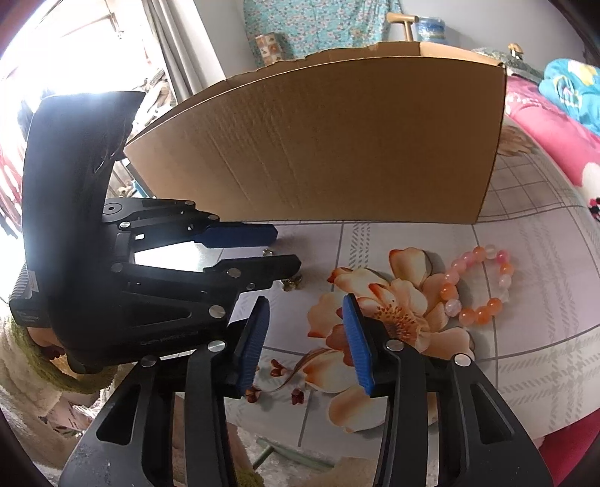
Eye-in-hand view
Camera-to-point at <413, 114> range?
Answer:
About 0.091 metres from the camera.
Camera-to-point at <410, 319> range?
Answer:
About 0.114 metres from the camera.
Camera-to-point at <408, 317> range?
Answer:
About 0.115 metres from the camera.
